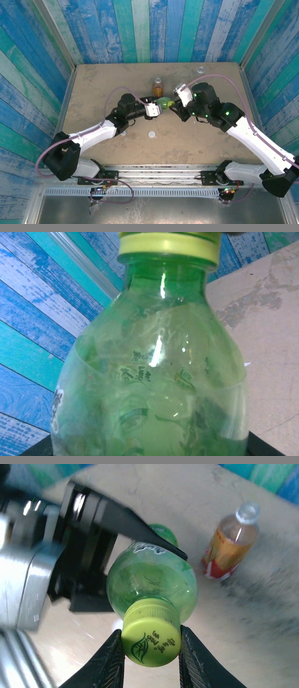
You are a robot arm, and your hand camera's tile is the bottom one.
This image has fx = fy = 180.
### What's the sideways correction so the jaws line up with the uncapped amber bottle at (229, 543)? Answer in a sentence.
Taken left-right from the claw, the uncapped amber bottle at (229, 543) is located 12.3 centimeters right.

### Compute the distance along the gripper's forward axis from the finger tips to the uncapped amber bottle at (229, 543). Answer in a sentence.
Counting only the direction the gripper points, the uncapped amber bottle at (229, 543) is ahead of the jaw tips by 21.4 centimeters.

